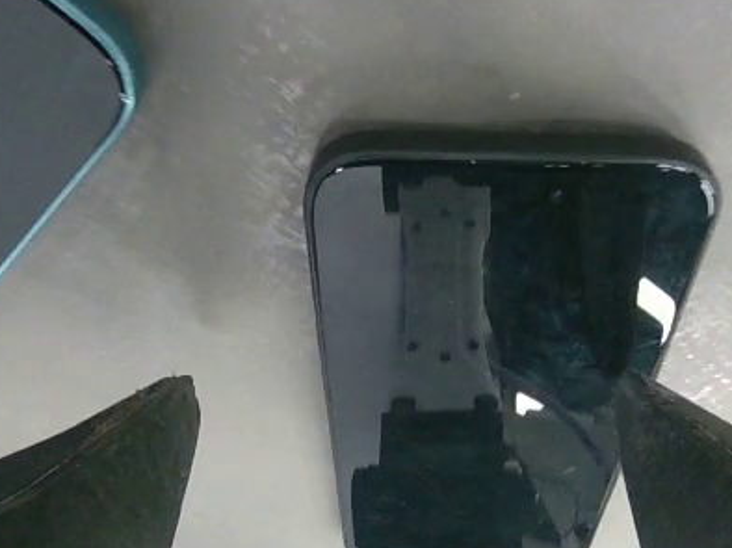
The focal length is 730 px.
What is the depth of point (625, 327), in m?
0.145
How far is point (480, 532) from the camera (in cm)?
20.5
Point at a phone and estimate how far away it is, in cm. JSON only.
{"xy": [502, 272], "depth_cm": 13.7}
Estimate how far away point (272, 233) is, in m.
0.141
